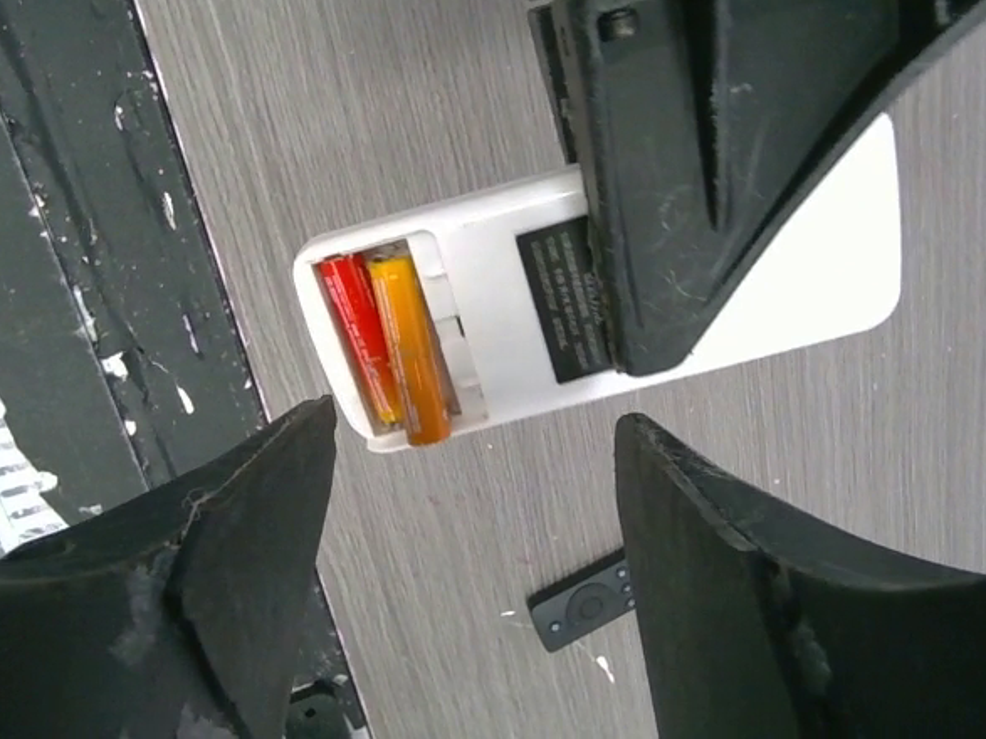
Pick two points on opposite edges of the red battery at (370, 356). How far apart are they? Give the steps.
Physical size ≈ 4.3 cm
Edges: (337, 255), (395, 429)
Size in the image = √((395 − 337)² + (429 − 255)²) = 183 px
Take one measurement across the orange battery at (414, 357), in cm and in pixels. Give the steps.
Physical size ≈ 4.3 cm
Edges: (391, 258), (434, 443)
Size in the image = √((434 − 391)² + (443 − 258)²) = 190 px
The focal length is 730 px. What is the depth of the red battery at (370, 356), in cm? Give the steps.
Depth = focal length × physical size / size in the image = 730 × 4.3 / 183 = 17.2 cm
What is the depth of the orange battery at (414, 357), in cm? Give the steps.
Depth = focal length × physical size / size in the image = 730 × 4.3 / 190 = 16.5 cm
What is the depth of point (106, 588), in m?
0.060
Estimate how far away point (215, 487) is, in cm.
9.5
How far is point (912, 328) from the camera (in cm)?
47.8
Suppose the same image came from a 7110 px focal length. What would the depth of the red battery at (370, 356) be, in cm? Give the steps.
Depth = focal length × physical size / size in the image = 7110 × 4.3 / 183 = 167.1 cm
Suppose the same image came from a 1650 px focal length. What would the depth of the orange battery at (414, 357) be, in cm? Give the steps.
Depth = focal length × physical size / size in the image = 1650 × 4.3 / 190 = 37.3 cm
